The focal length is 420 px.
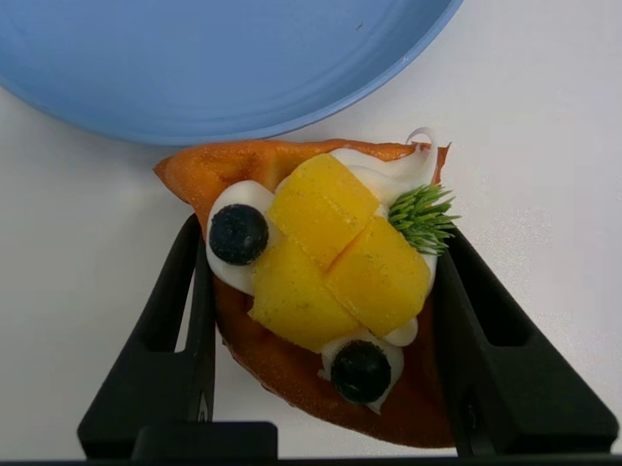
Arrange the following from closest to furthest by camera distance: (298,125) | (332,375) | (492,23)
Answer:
(332,375), (298,125), (492,23)

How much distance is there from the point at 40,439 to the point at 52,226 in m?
0.077

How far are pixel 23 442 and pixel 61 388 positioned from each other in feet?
0.077

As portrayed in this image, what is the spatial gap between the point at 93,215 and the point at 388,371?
120 mm

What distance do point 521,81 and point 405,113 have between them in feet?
0.152

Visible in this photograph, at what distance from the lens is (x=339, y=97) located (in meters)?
0.137

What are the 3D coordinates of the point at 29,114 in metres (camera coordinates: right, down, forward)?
(-0.107, -0.045, 0.153)

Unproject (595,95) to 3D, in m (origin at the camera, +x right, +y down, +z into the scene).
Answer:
(0.107, -0.052, 0.163)

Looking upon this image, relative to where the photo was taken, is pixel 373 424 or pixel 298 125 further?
pixel 298 125

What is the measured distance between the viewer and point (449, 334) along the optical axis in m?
0.097

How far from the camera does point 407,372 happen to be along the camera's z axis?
0.346 feet

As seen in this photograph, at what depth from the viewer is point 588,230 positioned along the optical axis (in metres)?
0.159

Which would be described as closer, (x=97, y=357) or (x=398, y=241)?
(x=398, y=241)

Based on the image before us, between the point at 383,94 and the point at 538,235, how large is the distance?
7.8cm

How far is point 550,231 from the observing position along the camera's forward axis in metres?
0.158

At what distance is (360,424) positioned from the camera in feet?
0.341

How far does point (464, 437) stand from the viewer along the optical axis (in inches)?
3.56

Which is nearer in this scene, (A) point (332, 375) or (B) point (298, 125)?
(A) point (332, 375)

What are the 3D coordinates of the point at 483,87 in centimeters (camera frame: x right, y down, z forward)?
(6.5, -5.5, 16.2)

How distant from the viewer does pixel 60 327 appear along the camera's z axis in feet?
0.482

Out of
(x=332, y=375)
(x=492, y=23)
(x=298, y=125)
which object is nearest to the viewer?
(x=332, y=375)

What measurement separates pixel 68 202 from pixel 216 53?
0.078 meters

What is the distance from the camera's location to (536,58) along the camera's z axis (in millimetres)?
163
